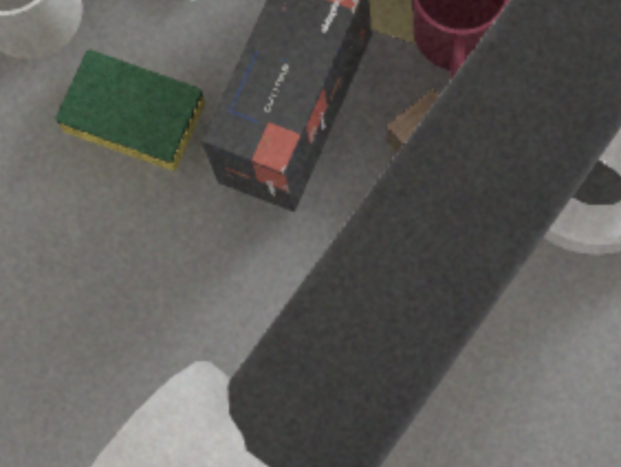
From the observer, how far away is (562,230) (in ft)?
3.829

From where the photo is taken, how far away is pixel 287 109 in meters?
1.137

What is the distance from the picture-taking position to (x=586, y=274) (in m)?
1.193

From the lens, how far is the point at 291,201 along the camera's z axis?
1.191 m

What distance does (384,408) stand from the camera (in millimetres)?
726

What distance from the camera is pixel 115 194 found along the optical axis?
1232mm

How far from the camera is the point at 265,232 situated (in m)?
1.217
